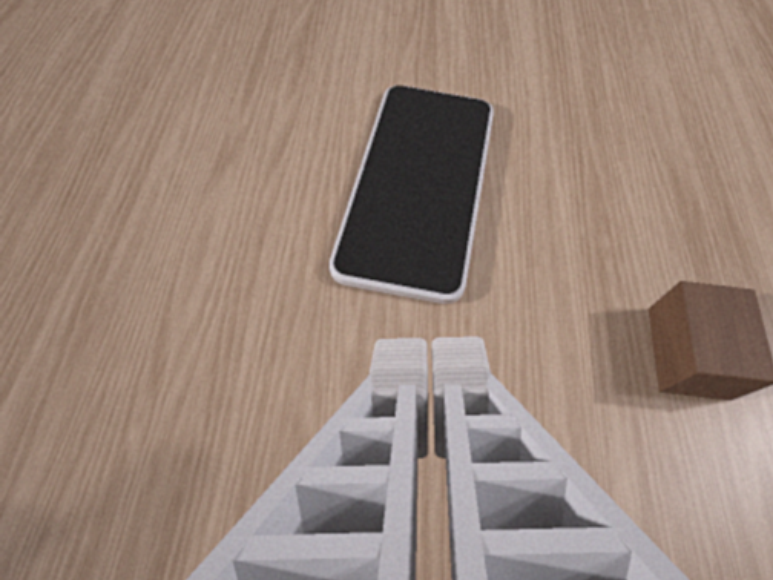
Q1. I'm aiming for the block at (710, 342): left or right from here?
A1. Right.

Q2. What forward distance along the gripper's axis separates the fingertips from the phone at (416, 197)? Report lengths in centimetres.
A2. Roughly 17.1cm.

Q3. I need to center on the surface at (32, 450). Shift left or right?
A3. Left.

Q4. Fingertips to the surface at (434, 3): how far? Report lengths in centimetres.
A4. Roughly 34.3cm.

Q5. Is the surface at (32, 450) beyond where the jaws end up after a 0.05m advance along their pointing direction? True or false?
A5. True.

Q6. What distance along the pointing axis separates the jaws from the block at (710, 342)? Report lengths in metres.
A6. Roughly 0.089m.

